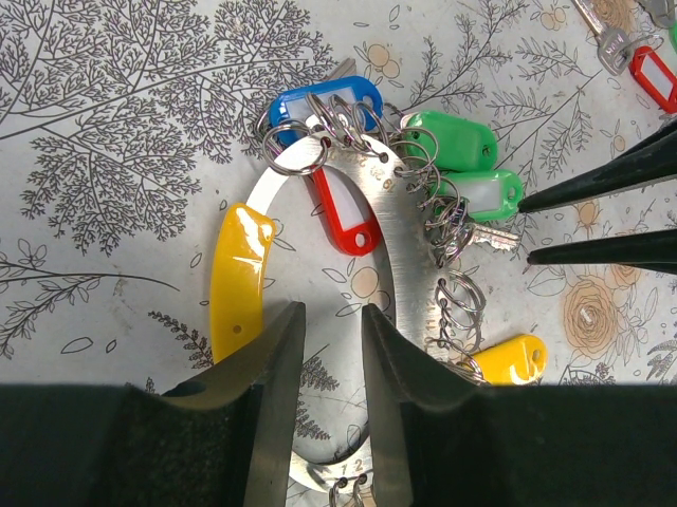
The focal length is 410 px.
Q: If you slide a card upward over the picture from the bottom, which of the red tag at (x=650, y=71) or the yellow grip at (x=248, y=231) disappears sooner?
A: the yellow grip
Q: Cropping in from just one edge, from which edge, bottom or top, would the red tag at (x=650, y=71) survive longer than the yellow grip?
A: bottom
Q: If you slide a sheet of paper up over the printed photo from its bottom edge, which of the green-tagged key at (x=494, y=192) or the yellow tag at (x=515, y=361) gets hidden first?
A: the yellow tag
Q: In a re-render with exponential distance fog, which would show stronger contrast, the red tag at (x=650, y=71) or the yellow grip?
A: the yellow grip
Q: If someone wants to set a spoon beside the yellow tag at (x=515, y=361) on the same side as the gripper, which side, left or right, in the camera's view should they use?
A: left
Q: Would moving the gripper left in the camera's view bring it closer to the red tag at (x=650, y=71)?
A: no
